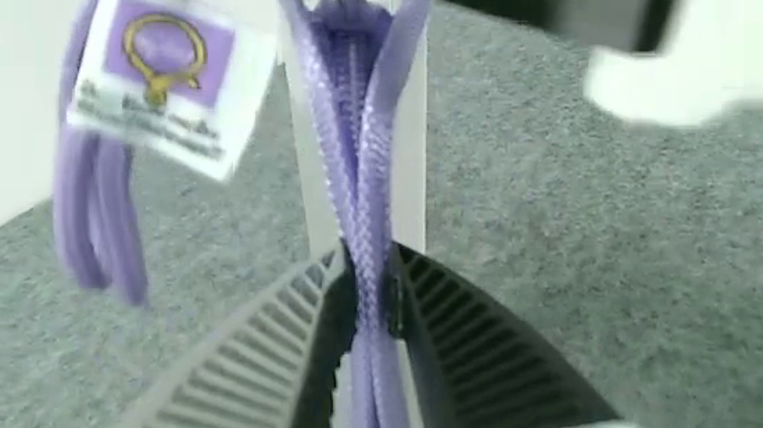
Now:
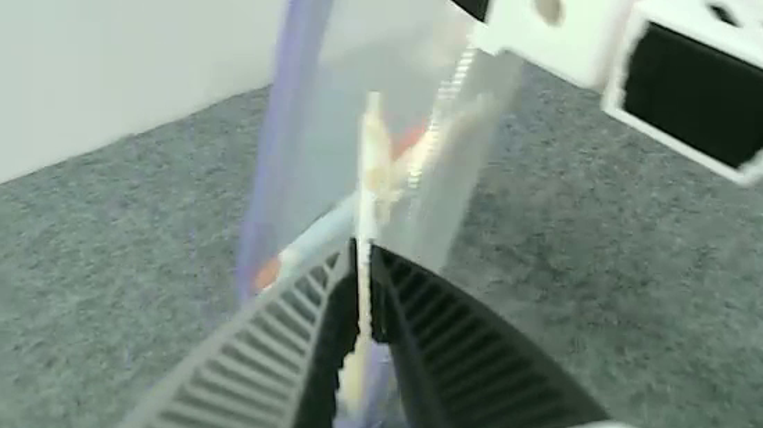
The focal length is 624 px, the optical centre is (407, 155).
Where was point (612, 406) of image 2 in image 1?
[624, 374]
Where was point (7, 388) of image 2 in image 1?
out of view
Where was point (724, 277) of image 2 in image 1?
[726, 215]
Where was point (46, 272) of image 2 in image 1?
[32, 328]
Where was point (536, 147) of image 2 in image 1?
[516, 110]
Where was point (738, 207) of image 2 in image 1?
[732, 137]
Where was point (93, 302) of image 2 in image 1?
[83, 352]
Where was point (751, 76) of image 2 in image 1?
moved
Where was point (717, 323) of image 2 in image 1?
[724, 266]
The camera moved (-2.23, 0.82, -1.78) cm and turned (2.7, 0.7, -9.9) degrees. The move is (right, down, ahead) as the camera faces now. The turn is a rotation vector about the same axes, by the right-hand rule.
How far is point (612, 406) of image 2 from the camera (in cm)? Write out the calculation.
In image 1: (624, 374)
Lens distortion: small
Corrected for the turn = (624, 374) rotated by (-2.7, -0.7, 9.9) degrees = (576, 441)
Parallax in x = 576 - 612 = -36 px
Pixels from centre = 576 - 407 = 169 px
Depth = (focal length * move right - pixels from centre * move ahead) / parallax = (624 * (-2.23) - 169 * (-1.78)) / (-36) = (-1391.52 - (-300.82)) / (-36) = -1090.7 / (-36) = 30.3 cm
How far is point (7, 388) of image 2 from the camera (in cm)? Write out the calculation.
In image 1: out of view, so can't triangulate
Estimated depth ~ 31.0 cm
